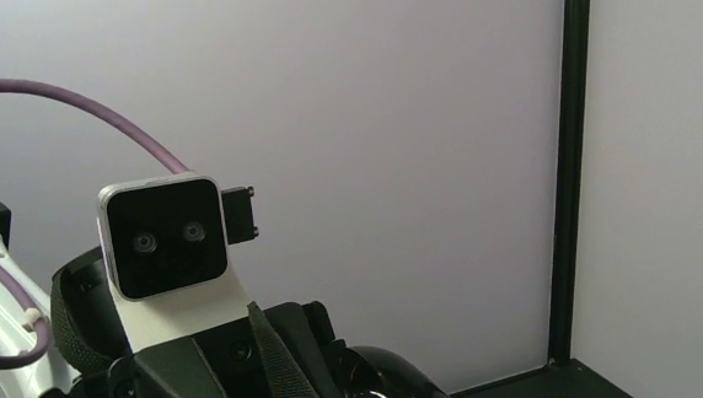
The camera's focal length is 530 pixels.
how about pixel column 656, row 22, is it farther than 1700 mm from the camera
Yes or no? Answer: no
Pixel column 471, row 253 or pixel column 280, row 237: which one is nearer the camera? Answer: pixel column 280, row 237
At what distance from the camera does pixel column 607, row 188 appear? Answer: 829 mm
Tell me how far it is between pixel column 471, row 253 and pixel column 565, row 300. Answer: 219 mm
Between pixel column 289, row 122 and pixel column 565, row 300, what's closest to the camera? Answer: pixel column 289, row 122
